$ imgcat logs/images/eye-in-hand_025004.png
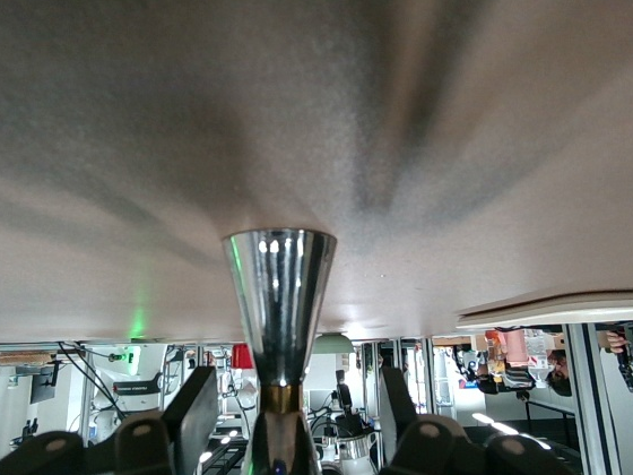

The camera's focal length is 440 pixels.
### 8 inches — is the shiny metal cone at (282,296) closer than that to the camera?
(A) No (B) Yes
(B) Yes

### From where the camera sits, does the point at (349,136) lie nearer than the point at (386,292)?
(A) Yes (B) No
(A) Yes

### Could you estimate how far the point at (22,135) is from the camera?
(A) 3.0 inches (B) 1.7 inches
(A) 3.0 inches

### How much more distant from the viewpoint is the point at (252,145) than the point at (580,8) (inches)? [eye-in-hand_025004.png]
1.3 inches

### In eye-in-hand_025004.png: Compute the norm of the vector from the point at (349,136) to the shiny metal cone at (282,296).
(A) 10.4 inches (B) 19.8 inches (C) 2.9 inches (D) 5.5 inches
(C) 2.9 inches

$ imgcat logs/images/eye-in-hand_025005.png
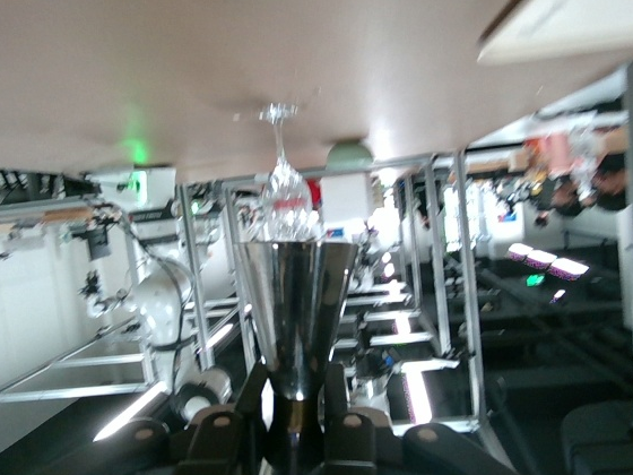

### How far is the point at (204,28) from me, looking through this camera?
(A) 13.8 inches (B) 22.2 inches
(A) 13.8 inches

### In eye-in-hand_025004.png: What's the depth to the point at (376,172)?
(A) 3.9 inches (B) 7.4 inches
(A) 3.9 inches

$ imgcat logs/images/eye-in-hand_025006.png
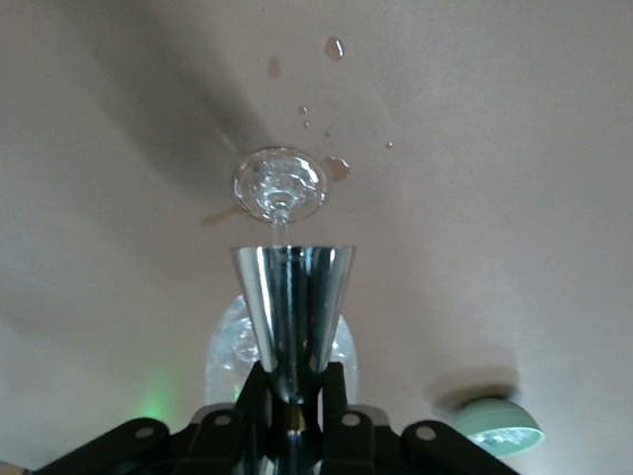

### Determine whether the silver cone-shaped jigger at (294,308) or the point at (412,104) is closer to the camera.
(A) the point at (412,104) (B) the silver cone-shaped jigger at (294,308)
(B) the silver cone-shaped jigger at (294,308)

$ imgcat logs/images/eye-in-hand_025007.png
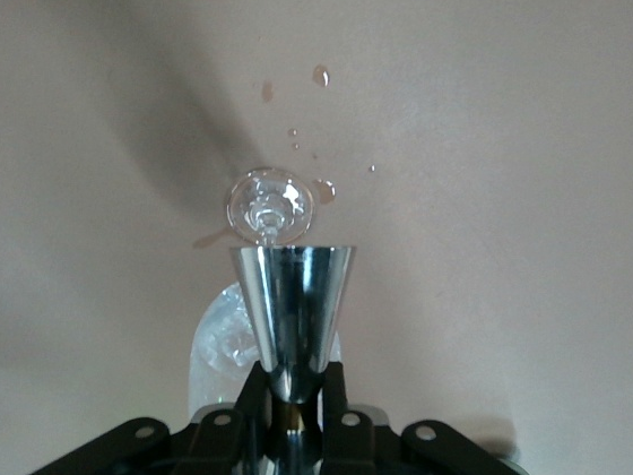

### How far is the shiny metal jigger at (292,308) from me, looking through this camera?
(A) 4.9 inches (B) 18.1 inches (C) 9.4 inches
(A) 4.9 inches

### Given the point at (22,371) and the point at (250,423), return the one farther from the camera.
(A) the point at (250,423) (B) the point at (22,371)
(B) the point at (22,371)

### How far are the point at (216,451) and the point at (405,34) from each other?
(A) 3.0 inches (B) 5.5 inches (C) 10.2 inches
(C) 10.2 inches

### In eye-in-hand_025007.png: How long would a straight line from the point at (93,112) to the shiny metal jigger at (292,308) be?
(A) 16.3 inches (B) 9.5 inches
(B) 9.5 inches

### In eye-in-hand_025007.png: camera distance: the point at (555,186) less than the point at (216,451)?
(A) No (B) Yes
(A) No

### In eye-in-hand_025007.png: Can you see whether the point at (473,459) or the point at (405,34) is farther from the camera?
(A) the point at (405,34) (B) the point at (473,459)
(A) the point at (405,34)

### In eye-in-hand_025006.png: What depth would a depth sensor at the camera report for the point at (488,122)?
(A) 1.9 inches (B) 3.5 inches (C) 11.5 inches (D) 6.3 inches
(C) 11.5 inches

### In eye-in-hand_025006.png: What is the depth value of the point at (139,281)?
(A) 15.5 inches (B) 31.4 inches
(A) 15.5 inches

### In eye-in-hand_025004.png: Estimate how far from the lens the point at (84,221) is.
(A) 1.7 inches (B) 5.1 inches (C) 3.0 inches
(B) 5.1 inches

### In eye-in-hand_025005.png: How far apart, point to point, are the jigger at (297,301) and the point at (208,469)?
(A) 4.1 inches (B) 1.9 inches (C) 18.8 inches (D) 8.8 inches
(B) 1.9 inches

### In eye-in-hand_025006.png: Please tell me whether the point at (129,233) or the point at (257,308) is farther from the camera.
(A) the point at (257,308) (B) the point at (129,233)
(B) the point at (129,233)

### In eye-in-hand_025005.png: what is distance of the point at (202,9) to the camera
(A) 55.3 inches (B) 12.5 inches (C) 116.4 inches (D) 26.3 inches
(B) 12.5 inches

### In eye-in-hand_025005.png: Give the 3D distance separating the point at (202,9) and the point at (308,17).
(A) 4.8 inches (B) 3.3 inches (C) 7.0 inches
(B) 3.3 inches

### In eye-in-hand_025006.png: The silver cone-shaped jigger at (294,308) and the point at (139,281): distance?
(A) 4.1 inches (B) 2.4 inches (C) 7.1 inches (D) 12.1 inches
(D) 12.1 inches

